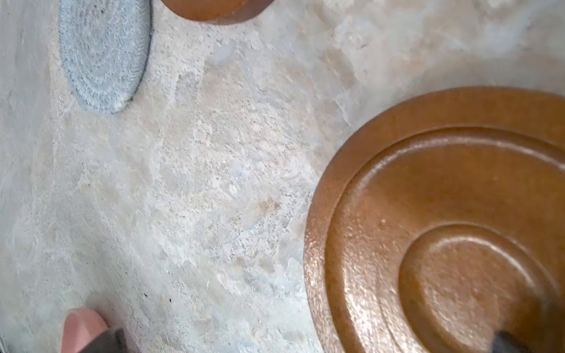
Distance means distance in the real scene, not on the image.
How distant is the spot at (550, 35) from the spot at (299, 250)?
107mm.
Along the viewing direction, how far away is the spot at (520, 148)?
85mm.
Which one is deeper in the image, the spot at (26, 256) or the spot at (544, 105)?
The spot at (26, 256).
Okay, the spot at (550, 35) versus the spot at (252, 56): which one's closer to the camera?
The spot at (550, 35).
